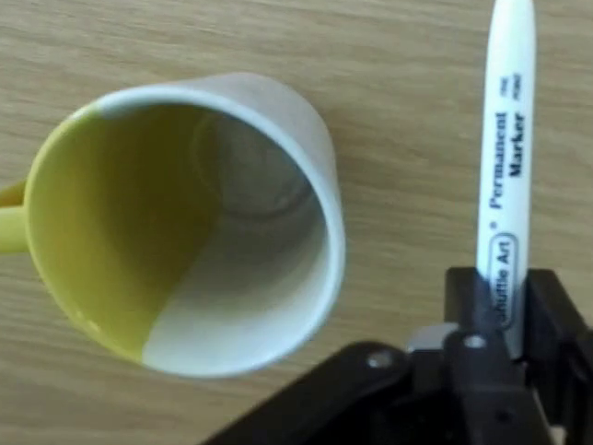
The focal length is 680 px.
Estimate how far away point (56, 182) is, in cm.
21.1
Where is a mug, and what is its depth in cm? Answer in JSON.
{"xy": [155, 216], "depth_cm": 27.8}
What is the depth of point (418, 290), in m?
0.33
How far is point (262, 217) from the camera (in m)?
0.31
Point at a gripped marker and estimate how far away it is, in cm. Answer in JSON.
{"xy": [505, 128], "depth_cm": 15.7}
